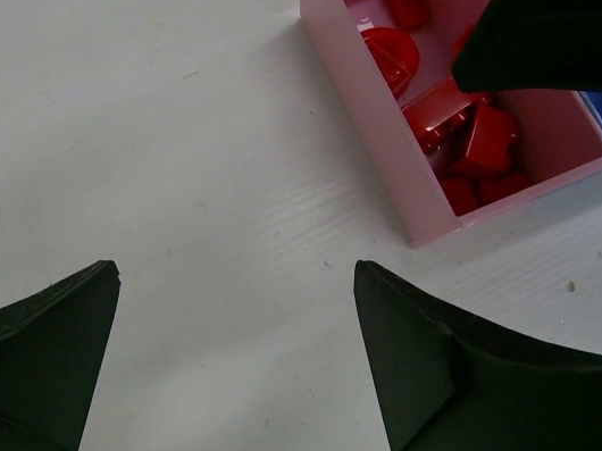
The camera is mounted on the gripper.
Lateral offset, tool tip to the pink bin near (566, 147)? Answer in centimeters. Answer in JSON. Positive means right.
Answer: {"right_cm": 15.2}
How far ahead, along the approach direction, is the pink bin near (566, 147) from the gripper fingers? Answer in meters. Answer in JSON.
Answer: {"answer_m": 0.072}
